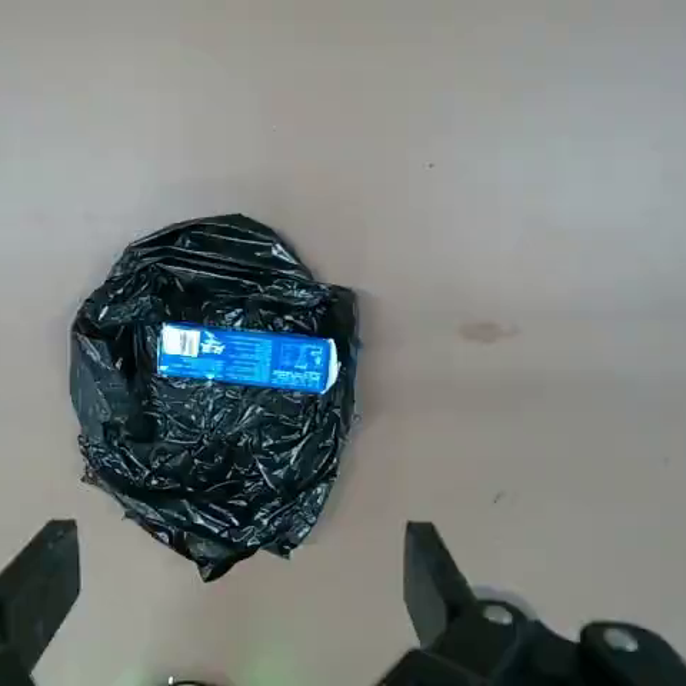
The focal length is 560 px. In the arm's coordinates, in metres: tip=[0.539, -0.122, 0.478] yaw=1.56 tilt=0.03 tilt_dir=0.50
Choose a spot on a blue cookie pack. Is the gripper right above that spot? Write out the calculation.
Blue cookie pack: at (247, 358)
Going straight down, the gripper lands at: (266, 337)
Error right in the image ≈ -0.020 m
Error up in the image ≈ -0.021 m
Image right, in the arm's axes = (cos(yaw), sin(yaw)) = (cos(1.56), sin(1.56)) = (0.011, 1.000)
Image up, in the arm's axes = (-sin(yaw), cos(yaw)) = (-1.000, 0.011)
Move = error right × image right + error up × image up = -0.020 × (0.011, 1.000) + (-0.021) × (-1.000, 0.011) = (0.021, -0.020) m
New position = tip + move = (0.539, -0.122) + (0.021, -0.020) = (0.560, -0.142) m
Length of the move = √(0.021² + (-0.020)²) = 0.029 m
Lined up (within 0.02 m)? 0.029 ≥ 0.02, so no
